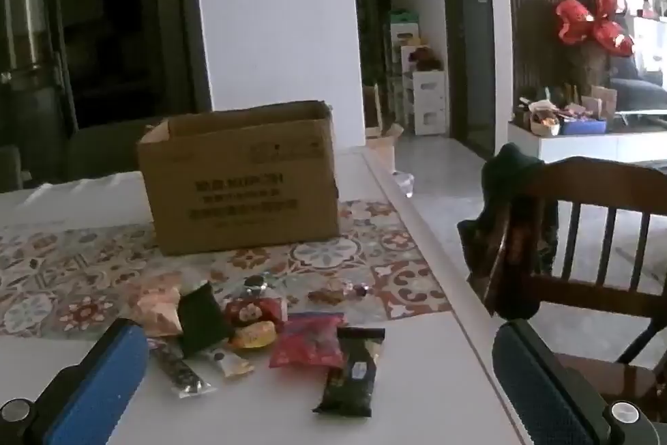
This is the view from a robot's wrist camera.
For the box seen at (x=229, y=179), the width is 225 mm.
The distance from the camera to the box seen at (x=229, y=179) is 478 mm.
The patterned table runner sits 456 mm from the camera.
